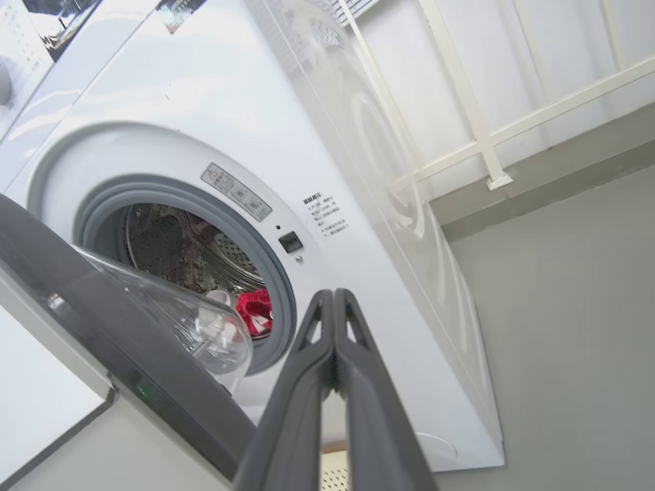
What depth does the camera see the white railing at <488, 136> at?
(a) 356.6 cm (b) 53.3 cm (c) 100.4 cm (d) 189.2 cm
c
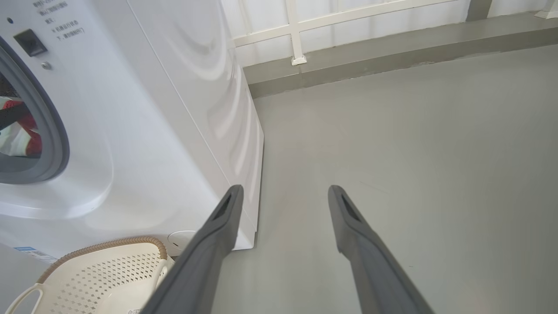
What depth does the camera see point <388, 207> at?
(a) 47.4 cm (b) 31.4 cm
a
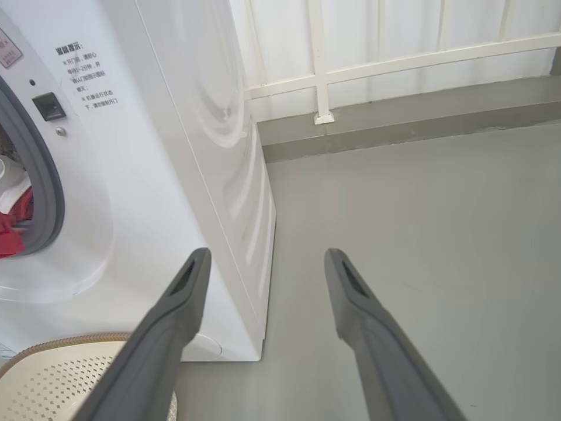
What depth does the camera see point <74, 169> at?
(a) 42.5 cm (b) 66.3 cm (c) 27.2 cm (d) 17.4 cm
c
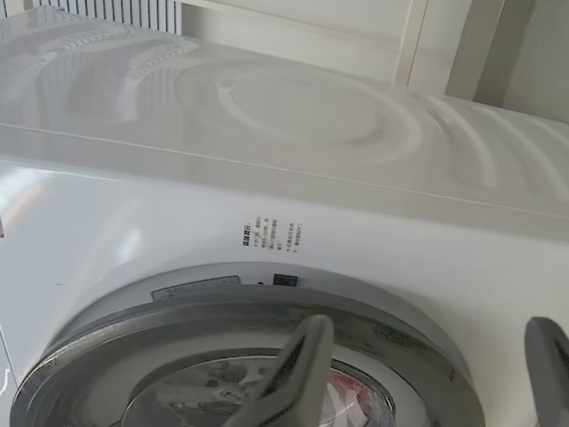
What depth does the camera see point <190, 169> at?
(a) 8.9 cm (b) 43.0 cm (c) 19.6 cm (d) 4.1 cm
b
